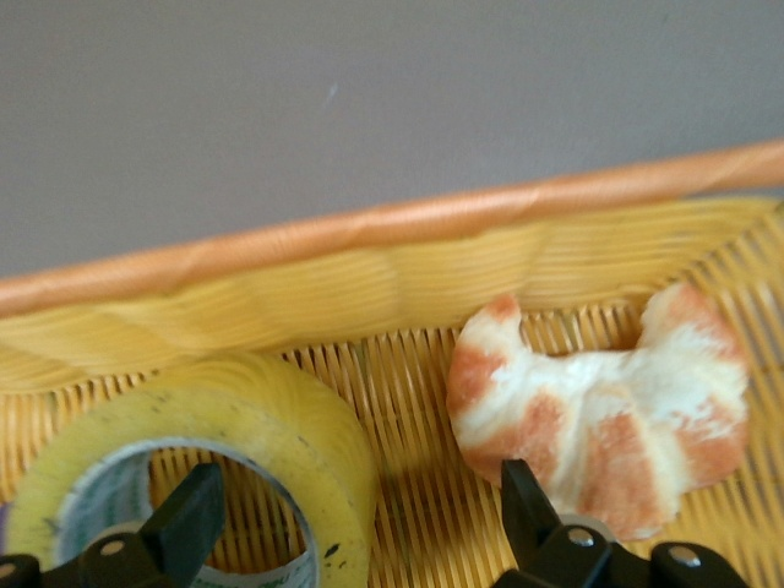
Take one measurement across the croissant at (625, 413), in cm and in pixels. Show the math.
Physical span ≈ 9.7 cm
Opposite edges: (452, 425), (748, 406)
Span in the image = √((748 − 452)² + (425 − 406)²) = 297 px
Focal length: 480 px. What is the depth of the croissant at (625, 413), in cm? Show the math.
Depth = focal length × physical span ÷ span in the image = 480 × 9.7 ÷ 297 = 15.7 cm
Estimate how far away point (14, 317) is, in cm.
14.0
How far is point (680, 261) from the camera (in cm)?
16.3
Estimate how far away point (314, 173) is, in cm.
20.2
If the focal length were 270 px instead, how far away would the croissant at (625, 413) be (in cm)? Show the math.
Depth = focal length × physical span ÷ span in the image = 270 × 9.7 ÷ 297 = 8.8 cm
